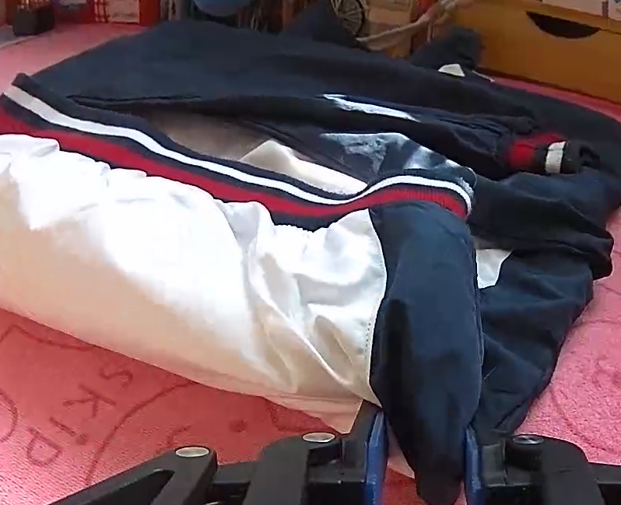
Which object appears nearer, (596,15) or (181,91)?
(181,91)

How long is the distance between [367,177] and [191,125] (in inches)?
5.36

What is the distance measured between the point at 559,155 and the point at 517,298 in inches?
4.94

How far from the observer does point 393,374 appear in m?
0.142

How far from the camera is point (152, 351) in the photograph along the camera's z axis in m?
0.201

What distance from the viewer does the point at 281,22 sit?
2.262ft

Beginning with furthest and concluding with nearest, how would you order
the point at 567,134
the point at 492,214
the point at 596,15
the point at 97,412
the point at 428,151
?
the point at 596,15, the point at 567,134, the point at 428,151, the point at 492,214, the point at 97,412

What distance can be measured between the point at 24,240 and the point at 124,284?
0.057m

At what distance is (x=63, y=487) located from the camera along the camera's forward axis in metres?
0.185

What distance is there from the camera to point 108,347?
0.698 feet

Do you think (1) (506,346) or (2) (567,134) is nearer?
(1) (506,346)

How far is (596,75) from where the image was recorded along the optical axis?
1.714ft

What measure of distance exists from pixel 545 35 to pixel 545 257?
1.174 ft

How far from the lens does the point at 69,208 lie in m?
0.214

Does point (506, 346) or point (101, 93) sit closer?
point (506, 346)

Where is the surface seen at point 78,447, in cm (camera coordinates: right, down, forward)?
(-8.9, 7.0, 20.1)

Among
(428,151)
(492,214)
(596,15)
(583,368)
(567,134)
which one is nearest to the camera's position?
(583,368)

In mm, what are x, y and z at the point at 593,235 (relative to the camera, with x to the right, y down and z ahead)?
(141, -10, 275)

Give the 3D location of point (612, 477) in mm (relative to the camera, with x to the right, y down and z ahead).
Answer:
(48, 37, 82)

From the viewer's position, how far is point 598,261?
0.875 ft

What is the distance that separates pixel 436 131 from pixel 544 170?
0.228 feet

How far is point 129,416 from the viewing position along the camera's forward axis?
0.703ft

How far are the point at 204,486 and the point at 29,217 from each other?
0.170 m
